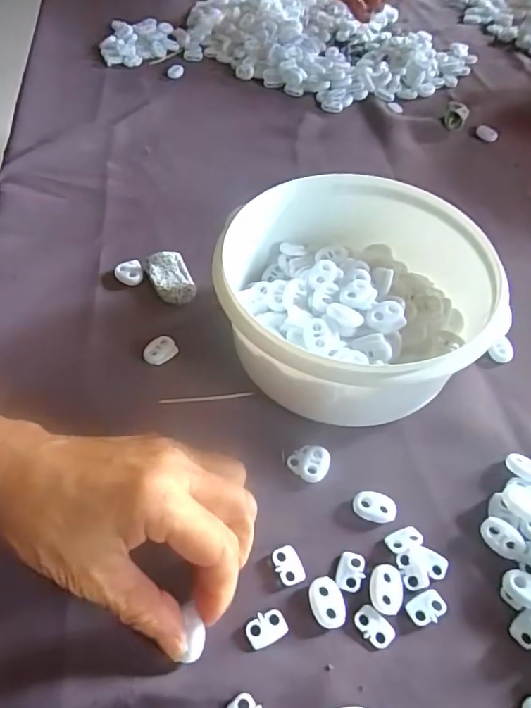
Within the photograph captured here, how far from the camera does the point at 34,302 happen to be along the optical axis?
36.2 centimetres

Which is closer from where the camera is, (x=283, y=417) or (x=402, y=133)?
(x=283, y=417)

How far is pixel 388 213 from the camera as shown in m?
0.344

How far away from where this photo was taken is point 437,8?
2.294 ft

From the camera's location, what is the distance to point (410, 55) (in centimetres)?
56.4

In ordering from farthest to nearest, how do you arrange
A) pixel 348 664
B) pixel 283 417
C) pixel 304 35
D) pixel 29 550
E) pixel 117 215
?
pixel 304 35, pixel 117 215, pixel 283 417, pixel 348 664, pixel 29 550

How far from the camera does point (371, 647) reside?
236mm

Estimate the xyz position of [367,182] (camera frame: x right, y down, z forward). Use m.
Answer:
(0.067, -0.113, 0.333)

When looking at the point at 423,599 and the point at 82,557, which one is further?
the point at 423,599

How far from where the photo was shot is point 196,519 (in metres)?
0.212

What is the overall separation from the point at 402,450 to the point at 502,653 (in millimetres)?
107

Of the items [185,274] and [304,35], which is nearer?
[185,274]

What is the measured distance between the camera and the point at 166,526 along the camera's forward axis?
207 millimetres

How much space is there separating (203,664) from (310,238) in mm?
266

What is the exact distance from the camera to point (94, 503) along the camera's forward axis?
204mm

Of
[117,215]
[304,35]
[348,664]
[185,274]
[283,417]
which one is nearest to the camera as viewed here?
[348,664]

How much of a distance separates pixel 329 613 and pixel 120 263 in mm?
274

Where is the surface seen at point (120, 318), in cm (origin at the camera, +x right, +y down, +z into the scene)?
(-10.2, -2.5, 35.4)

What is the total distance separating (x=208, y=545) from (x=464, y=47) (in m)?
0.644

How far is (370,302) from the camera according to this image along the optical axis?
0.296 metres

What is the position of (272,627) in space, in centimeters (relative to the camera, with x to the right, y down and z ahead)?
(0.3, 13.0, 23.9)

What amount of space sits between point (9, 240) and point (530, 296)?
1.298 feet
